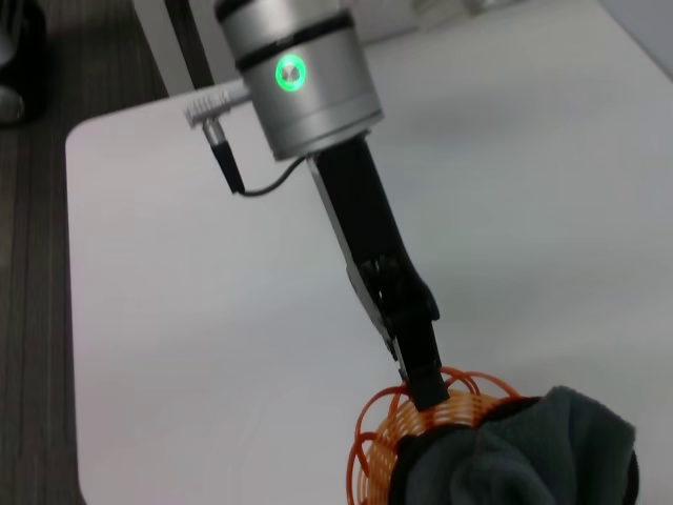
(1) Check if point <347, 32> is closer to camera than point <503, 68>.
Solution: Yep
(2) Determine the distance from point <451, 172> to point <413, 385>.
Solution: ~25.2 centimetres
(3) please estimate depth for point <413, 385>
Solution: ~27.5 centimetres
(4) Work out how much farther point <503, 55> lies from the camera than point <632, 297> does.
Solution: ~10.0 centimetres
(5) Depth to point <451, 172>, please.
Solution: ~49.2 centimetres
